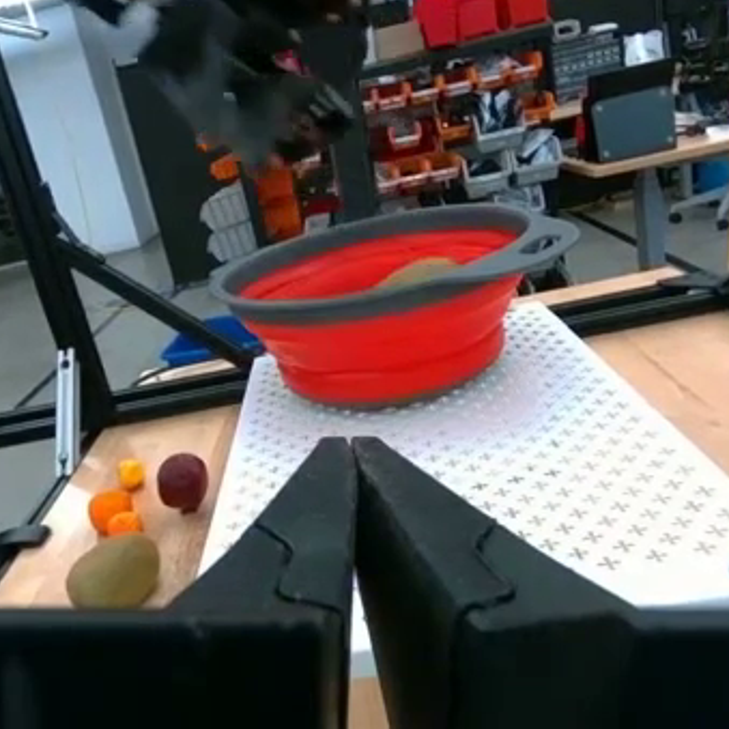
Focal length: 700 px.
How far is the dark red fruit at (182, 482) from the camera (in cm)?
61.3
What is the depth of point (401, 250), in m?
0.506
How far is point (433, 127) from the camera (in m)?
2.414
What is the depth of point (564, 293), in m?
0.904
